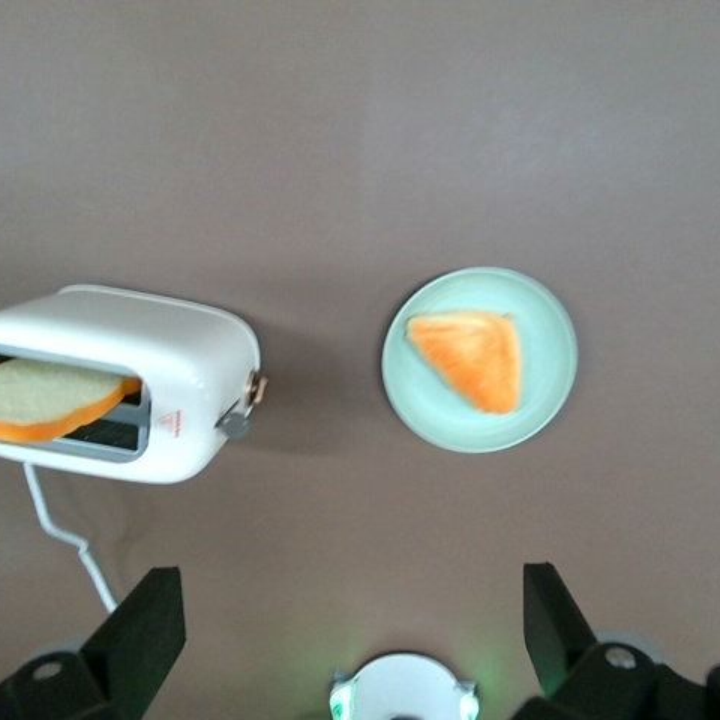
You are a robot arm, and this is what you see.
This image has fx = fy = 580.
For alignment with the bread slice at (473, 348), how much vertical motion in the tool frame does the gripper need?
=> 1.1 centimetres up.
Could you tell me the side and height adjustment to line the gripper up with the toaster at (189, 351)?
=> 16.6 centimetres left and 1.8 centimetres up.
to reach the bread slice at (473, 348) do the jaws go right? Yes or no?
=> Yes.
